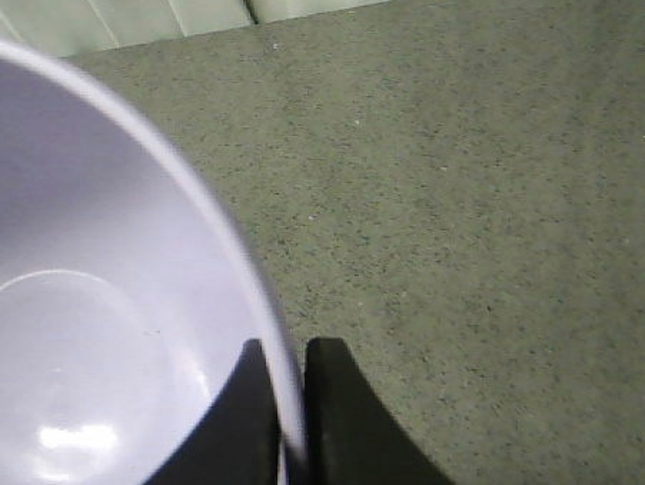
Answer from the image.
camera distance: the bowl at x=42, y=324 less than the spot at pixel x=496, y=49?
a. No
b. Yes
b. Yes
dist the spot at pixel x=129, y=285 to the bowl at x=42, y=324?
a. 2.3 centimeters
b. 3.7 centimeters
a. 2.3 centimeters
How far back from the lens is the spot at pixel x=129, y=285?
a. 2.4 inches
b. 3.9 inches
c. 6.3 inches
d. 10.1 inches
c. 6.3 inches
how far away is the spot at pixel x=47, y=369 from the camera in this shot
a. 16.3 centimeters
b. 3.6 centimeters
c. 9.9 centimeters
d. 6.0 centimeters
a. 16.3 centimeters
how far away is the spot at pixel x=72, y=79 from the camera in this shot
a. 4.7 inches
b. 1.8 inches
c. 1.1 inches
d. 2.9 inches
a. 4.7 inches
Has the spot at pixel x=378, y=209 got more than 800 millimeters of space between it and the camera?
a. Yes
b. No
b. No
